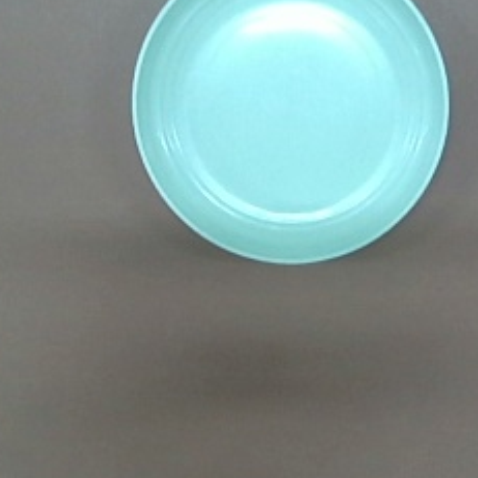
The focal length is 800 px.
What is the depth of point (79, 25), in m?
0.512
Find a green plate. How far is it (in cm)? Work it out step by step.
Pixel: (294, 106)
Edge pixels: (133, 104), (450, 104)
Apparent span = 450 - 133 = 317 px
True span ≈ 19.8 cm
Distance = focal length · true span / apparent span = 800 · 19.8 / 317 = 50.0 cm
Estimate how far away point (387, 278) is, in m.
0.553
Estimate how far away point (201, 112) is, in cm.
51.9
